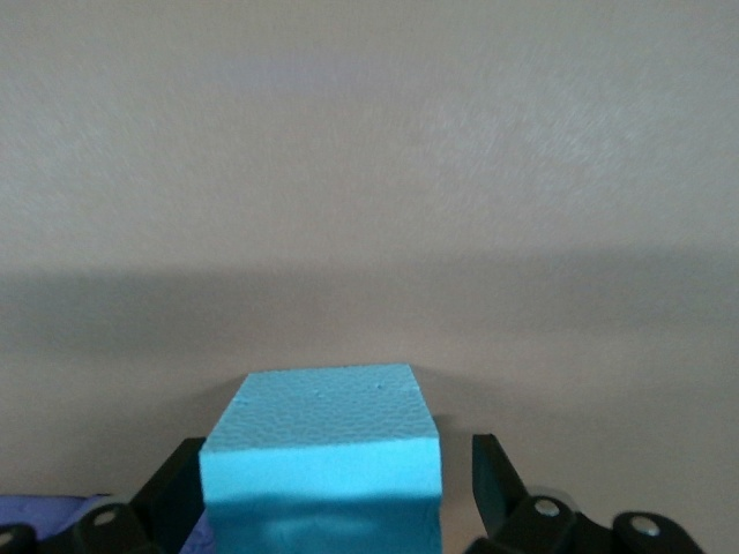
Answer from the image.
Query: Give the straight-line distance between the cyan block and the tool tip. Report lengths in millimetres. Just the number.
Result: 60
